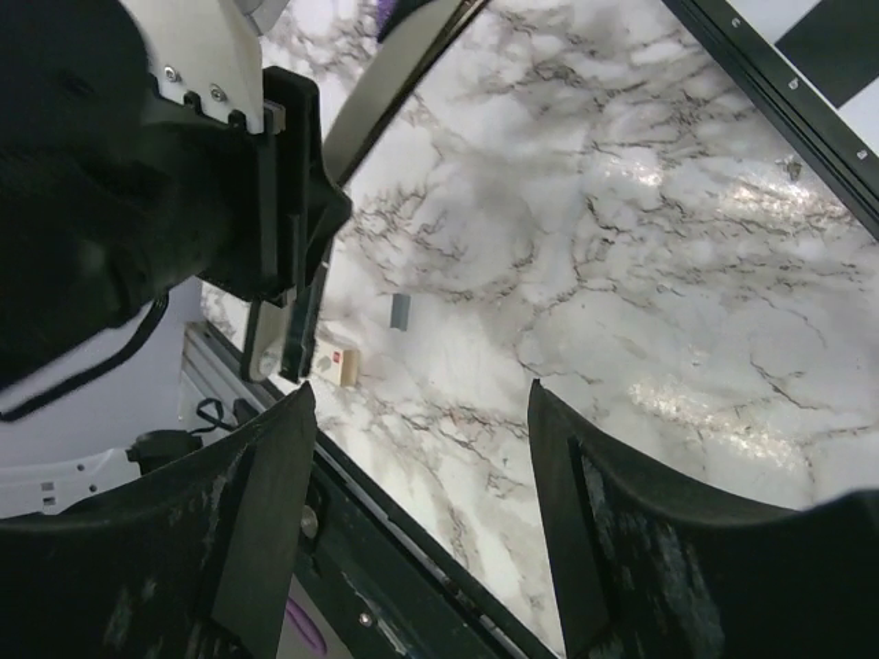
forward gap from the fingertips along the gripper's pointing direction to the marble (cm)	14.3
hand lateral shift for the marble (cm; positive means right)	+8.4
